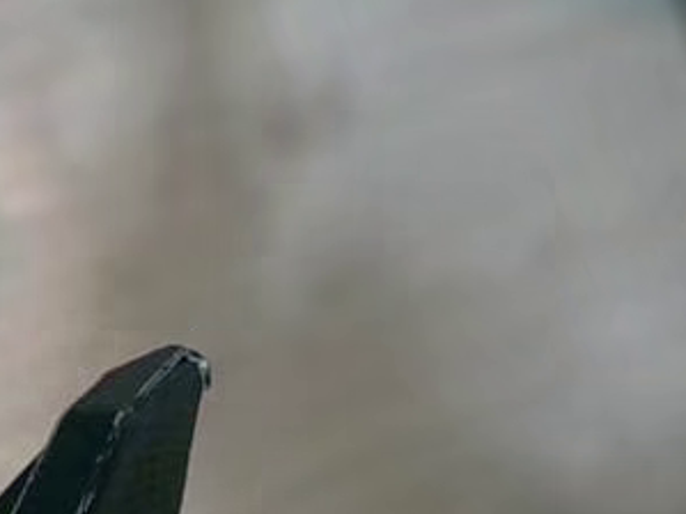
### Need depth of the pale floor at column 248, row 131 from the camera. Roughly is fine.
about 65 centimetres

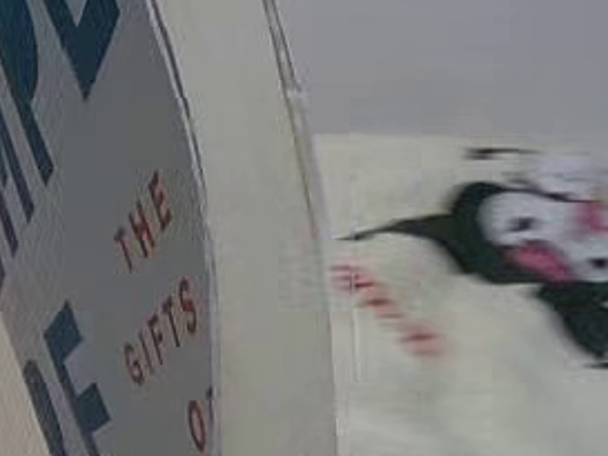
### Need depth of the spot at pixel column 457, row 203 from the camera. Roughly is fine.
about 69 centimetres

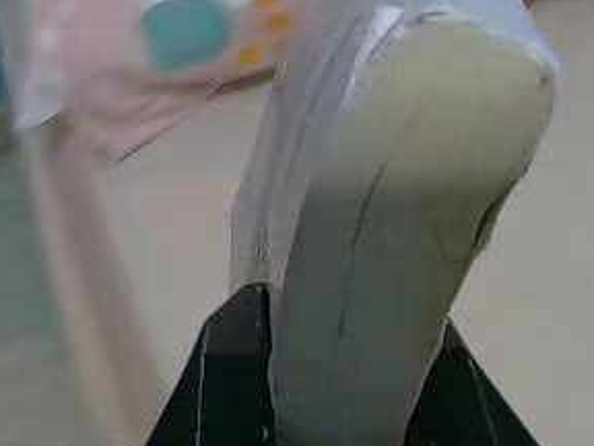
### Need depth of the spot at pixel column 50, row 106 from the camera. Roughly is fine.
about 45 centimetres

